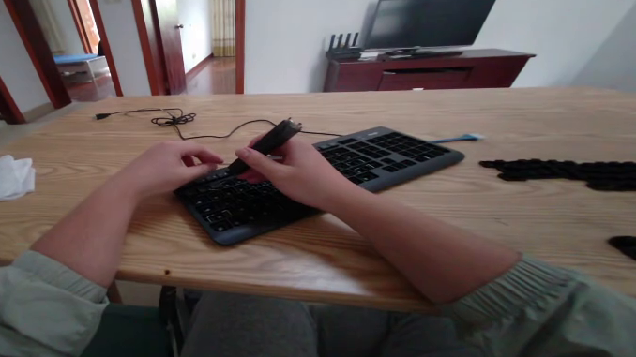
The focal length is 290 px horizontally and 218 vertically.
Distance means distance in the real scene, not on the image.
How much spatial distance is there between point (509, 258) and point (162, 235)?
0.940 feet

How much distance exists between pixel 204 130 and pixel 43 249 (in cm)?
42.7

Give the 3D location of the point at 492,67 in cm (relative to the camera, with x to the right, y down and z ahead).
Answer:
(107.6, -100.2, 251.2)

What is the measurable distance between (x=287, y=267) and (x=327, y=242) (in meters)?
0.059

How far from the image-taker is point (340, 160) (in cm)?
48.2

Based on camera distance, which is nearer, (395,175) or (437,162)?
(395,175)

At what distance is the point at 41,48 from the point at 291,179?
10.958 ft

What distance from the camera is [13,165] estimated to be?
0.331m

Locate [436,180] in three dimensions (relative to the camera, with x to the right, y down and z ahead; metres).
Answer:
(0.145, 0.000, 0.491)

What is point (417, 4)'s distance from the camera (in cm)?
227.3

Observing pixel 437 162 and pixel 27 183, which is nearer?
pixel 27 183

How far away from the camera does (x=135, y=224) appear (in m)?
0.299

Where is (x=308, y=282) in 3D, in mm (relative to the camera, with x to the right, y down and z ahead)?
(-11, 127, 299)

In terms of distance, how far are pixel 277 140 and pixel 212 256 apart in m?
0.174

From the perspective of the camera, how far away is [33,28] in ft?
5.876

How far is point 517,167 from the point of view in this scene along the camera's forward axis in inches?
21.42

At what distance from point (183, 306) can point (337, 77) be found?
225.5cm

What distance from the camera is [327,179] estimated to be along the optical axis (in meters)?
0.309

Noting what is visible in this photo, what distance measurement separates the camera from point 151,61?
223.6 cm

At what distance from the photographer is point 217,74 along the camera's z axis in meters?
5.580
